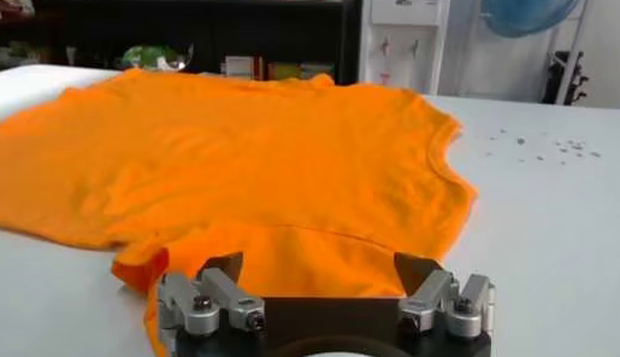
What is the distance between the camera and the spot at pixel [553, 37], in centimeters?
About 161.5 centimeters
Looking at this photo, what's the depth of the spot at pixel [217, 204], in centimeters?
About 32.8 centimeters
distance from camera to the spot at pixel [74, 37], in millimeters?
About 2163 millimeters
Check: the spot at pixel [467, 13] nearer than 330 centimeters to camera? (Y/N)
Y
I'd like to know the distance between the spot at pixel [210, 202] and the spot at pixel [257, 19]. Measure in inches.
About 67.5 inches
